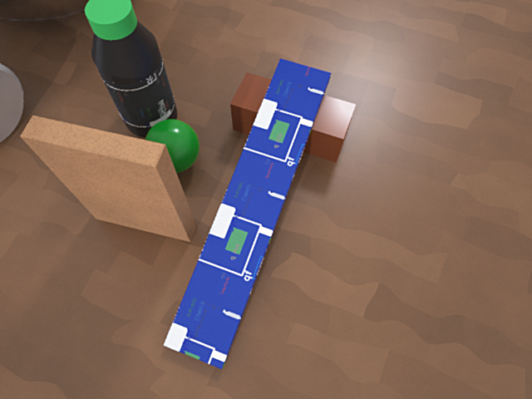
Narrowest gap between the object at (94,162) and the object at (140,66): 67 millimetres
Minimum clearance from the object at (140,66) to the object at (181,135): 9 millimetres
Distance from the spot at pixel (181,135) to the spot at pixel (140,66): 56 millimetres
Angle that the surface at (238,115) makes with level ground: 90 deg
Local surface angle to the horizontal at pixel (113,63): 65 deg
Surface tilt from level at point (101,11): 0 deg
